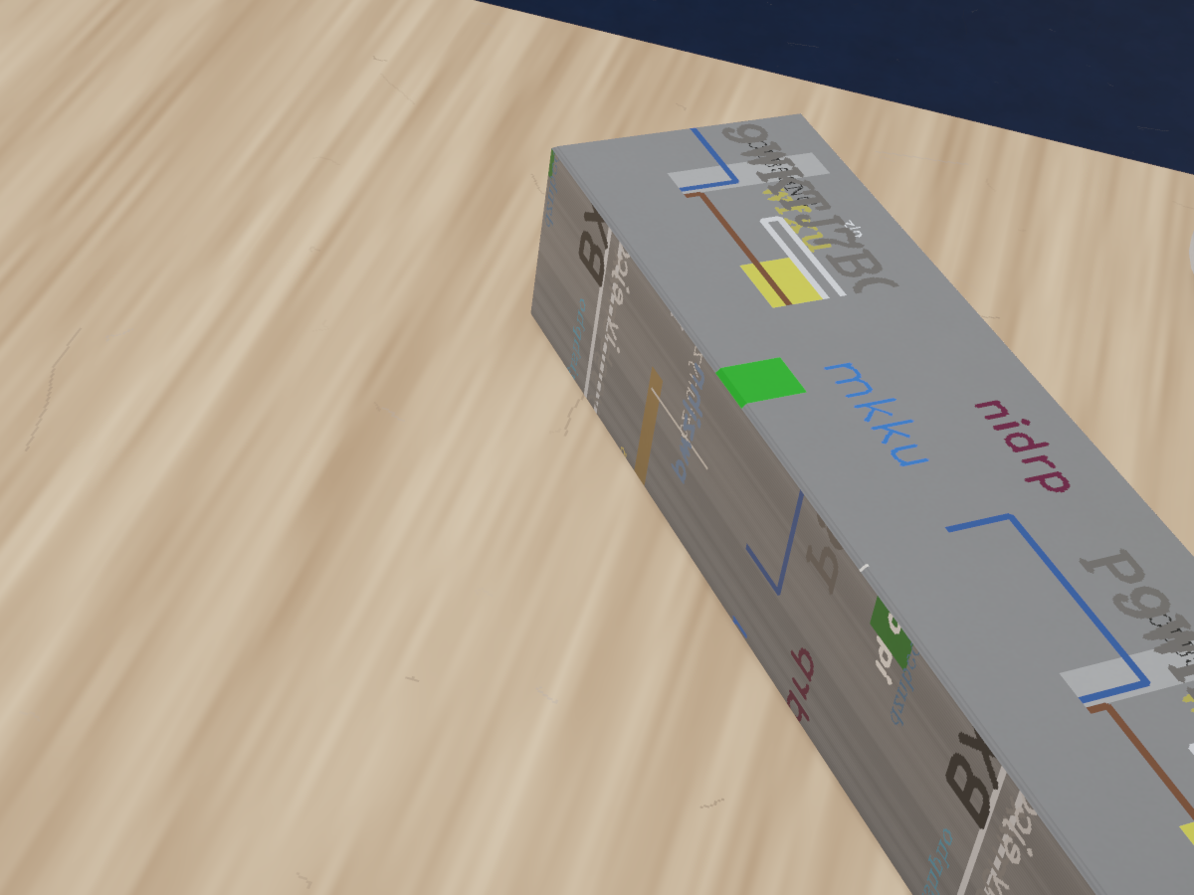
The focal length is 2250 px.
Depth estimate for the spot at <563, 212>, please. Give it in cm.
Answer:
38.3 centimetres
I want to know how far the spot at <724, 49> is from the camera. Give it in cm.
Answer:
200.0 centimetres
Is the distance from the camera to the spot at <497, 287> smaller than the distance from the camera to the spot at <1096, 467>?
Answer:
nope
